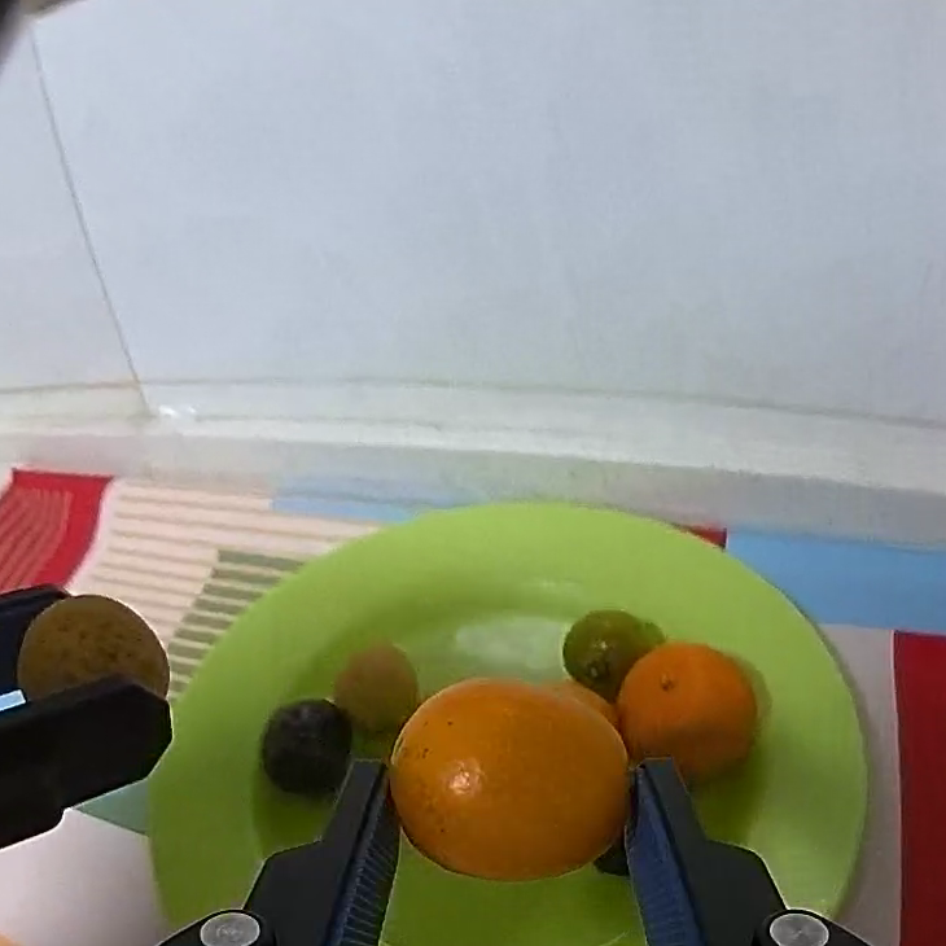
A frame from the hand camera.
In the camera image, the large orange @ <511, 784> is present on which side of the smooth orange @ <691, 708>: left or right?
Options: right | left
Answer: left
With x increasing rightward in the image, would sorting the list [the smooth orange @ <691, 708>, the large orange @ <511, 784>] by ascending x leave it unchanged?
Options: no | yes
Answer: no
